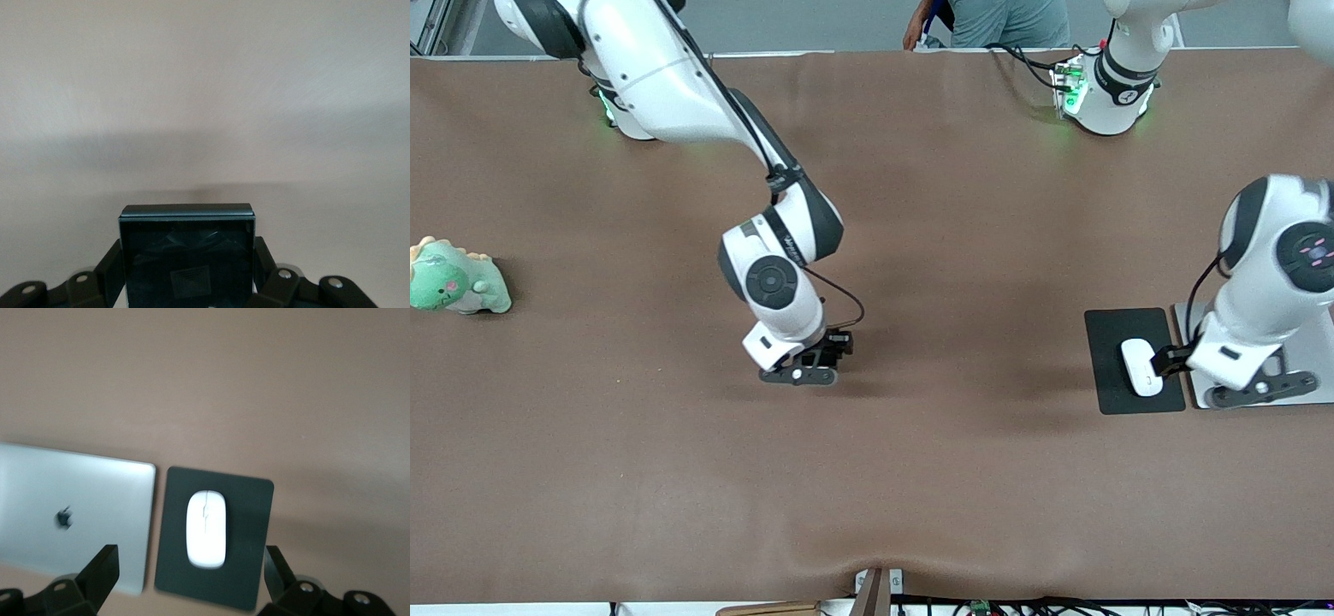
Give an estimate of the distance between the mouse seen at column 206, row 522 and the closed laptop seen at column 70, row 507. Give it in centimetres. Use a full sentence.
The distance separating the mouse seen at column 206, row 522 and the closed laptop seen at column 70, row 507 is roughly 23 centimetres.
Give an estimate of the distance between point column 382, row 340 and point column 331, row 586. Give it in centimetres. Use a full sentence.
The distance separating point column 382, row 340 and point column 331, row 586 is roughly 35 centimetres.
Give an estimate of the distance between point column 85, row 518 and point column 315, row 488. Give it in centimetres. Use a full sentence.
The distance separating point column 85, row 518 and point column 315, row 488 is roughly 36 centimetres.
Give an estimate of the distance between point column 105, row 548 and point column 20, row 388. Give it in centimetres. Use a full sentence.
The distance separating point column 105, row 548 and point column 20, row 388 is roughly 42 centimetres.
Looking at this photo, what's the depth of the mouse seen at column 206, row 522? Give it in centimetres. Use a full sentence.
From the lens, the mouse seen at column 206, row 522 is about 36 centimetres away.
Let me know how far beyond point column 105, row 548 point column 247, row 596 sits along the viewing direction. Give it in centimetres. Use a full sentence.
The range offset of point column 247, row 596 beyond point column 105, row 548 is 23 centimetres.
For this image, determine the depth of the closed laptop seen at column 70, row 507. Give it in centimetres. Use a full sentence.
The closed laptop seen at column 70, row 507 sits 41 centimetres from the camera.
How far back from the lens is point column 315, row 488? Give it in centimetres. Use a full sentence.
Judging by eye, point column 315, row 488 is 35 centimetres from the camera.
